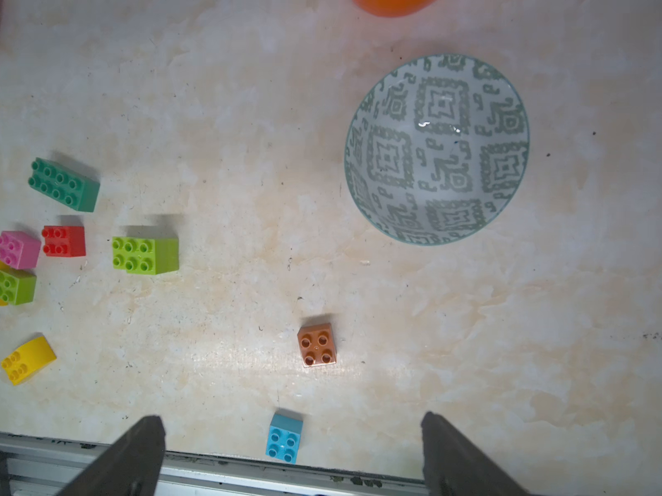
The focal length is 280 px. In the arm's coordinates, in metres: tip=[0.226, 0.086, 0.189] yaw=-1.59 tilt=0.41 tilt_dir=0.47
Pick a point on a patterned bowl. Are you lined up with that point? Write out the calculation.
Patterned bowl: pixel (437, 141)
Going straight down, the gripper lands at: (332, 300)
Gap right in the image ≈ 0.081 m
Gap up in the image ≈ 0.128 m
Image right, in the arm's axes = (cos(yaw), sin(yaw)) = (cos(-1.59), sin(-1.59)) = (-0.019, -1.000)
Image up, in the arm's axes = (-sin(yaw), cos(yaw)) = (1.000, -0.019)
Move = gap right × image right + gap up × image up = 0.081 × (-0.019, -1.000) + 0.128 × (1.000, -0.019) = (0.126, -0.083) m
Target = tip + move = (0.226, 0.086) + (0.126, -0.083) = (0.352, 0.003) m
Length of the move = √(0.126² + (-0.083)²) = 0.151 m
Lined up (within 0.02 m)? 0.151 ≥ 0.02, so no
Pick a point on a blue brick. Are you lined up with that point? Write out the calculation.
Blue brick: pixel (286, 428)
Going straight down, the gripper lands at: (332, 300)
Gap right in the image ≈ -0.041 m
Gap up in the image ≈ -0.120 m
Image right, in the arm's axes = (cos(yaw), sin(yaw)) = (cos(-1.59), sin(-1.59)) = (-0.019, -1.000)
Image up, in the arm's axes = (-sin(yaw), cos(yaw)) = (1.000, -0.019)
Move = gap right × image right + gap up × image up = -0.041 × (-0.019, -1.000) + (-0.120) × (1.000, -0.019) = (-0.119, 0.043) m
Target = tip + move = (0.226, 0.086) + (-0.119, 0.043) = (0.107, 0.129) m
Length of the move = √((-0.119)² + 0.043²) = 0.127 m
Lined up (within 0.02 m)? 0.127 ≥ 0.02, so no
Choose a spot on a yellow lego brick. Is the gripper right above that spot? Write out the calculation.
Yellow lego brick: pixel (35, 354)
Going straight down, the gripper lands at: (332, 300)
Gap right in the image ≈ -0.350 m
Gap up in the image ≈ -0.077 m
Image right, in the arm's axes = (cos(yaw), sin(yaw)) = (cos(-1.59), sin(-1.59)) = (-0.019, -1.000)
Image up, in the arm's axes = (-sin(yaw), cos(yaw)) = (1.000, -0.019)
Move = gap right × image right + gap up × image up = -0.350 × (-0.019, -1.000) + (-0.077) × (1.000, -0.019) = (-0.070, 0.351) m
Target = tip + move = (0.226, 0.086) + (-0.070, 0.351) = (0.156, 0.437) m
Length of the move = √((-0.070)² + 0.351²) = 0.358 m
Lined up (within 0.02 m)? 0.358 ≥ 0.02, so no
